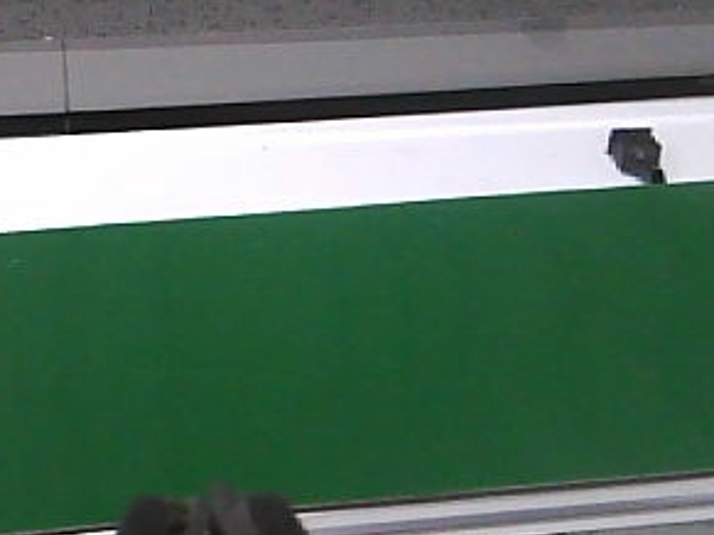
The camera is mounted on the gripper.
From the surface at (52,62), how far is the surface at (707,244)? Use cm.
33 centimetres
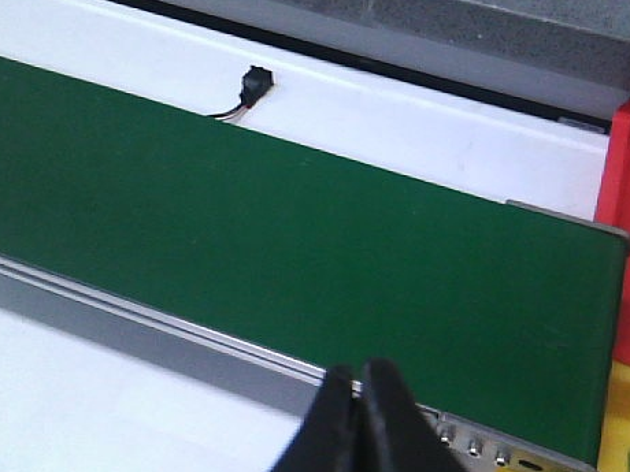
From the surface at (26,92), how far is the surface at (34,153)? Use cm.
6 centimetres
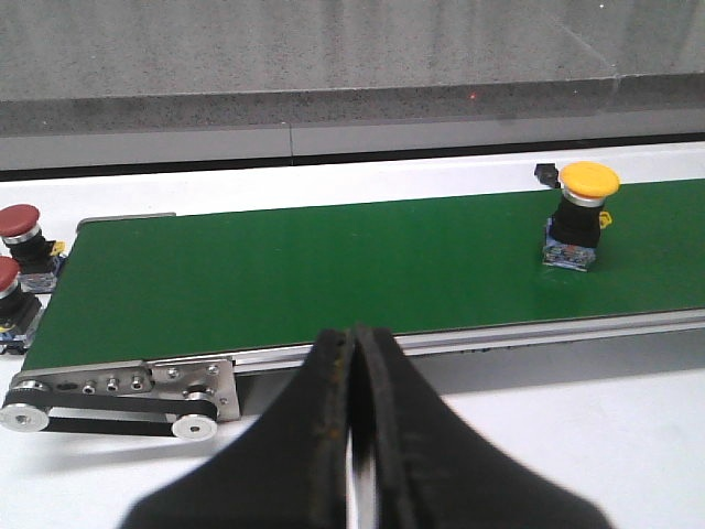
From the surface at (331,389), how far is the surface at (398,258)? Use cm.
33 centimetres
